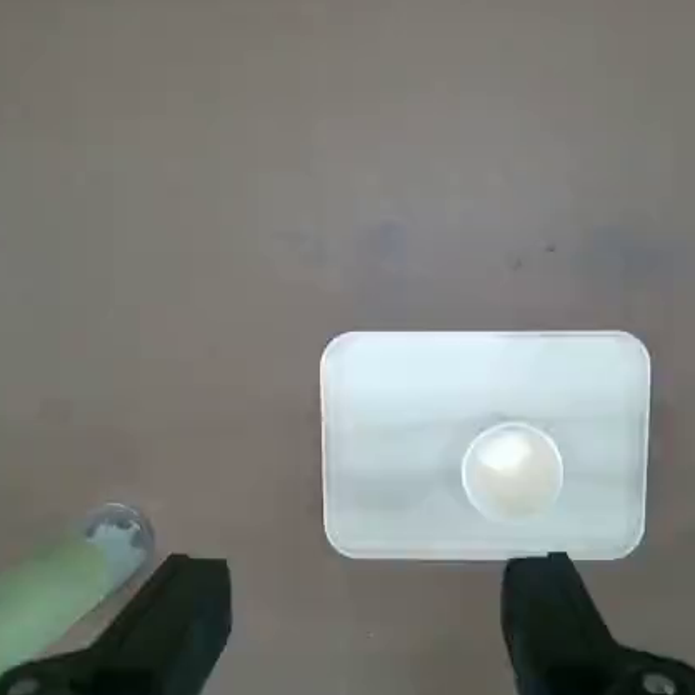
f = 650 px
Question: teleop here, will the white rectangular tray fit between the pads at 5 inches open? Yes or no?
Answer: No.

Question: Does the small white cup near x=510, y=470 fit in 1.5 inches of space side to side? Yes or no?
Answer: No.

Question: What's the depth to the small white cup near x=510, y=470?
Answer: 24.0 inches.

